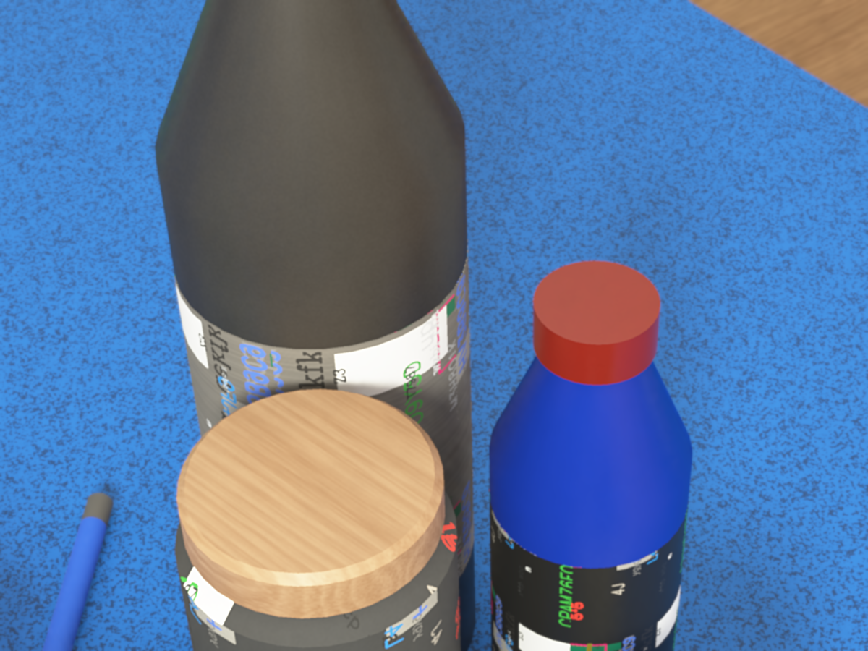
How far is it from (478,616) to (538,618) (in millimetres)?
96

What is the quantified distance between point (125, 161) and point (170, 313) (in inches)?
3.93

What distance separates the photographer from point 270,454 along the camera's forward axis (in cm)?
42.0

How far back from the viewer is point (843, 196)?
0.715 m

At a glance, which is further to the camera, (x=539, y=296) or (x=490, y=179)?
(x=490, y=179)

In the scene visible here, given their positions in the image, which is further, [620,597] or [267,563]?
[620,597]

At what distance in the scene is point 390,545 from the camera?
39.8 centimetres

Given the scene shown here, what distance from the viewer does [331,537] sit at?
0.401 metres

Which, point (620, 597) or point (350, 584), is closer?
point (350, 584)

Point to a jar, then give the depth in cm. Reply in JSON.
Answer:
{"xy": [317, 530], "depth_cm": 40.2}

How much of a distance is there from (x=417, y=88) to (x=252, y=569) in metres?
0.117

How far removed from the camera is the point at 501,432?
0.453 meters

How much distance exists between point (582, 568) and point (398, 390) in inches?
2.53

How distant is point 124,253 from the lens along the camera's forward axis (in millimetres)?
702

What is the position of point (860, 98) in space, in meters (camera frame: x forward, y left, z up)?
(1.795, -0.425, 0.226)

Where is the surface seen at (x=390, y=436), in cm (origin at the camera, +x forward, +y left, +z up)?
(42.4, 1.0, -2.6)

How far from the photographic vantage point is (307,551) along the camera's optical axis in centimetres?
39.8

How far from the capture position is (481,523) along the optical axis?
1.945ft
